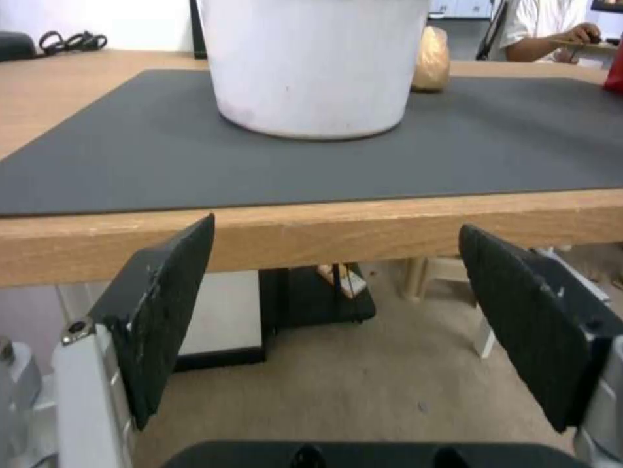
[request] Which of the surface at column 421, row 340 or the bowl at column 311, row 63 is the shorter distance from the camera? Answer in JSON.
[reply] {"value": "bowl at column 311, row 63"}
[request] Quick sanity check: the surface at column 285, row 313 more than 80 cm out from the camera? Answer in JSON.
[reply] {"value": true}
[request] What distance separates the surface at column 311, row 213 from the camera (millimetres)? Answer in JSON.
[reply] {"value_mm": 196}
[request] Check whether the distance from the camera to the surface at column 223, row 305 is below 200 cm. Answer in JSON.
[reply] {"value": true}
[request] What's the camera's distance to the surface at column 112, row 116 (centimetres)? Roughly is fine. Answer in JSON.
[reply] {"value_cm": 31}
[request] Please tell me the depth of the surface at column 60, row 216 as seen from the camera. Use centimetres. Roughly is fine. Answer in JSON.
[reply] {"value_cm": 18}
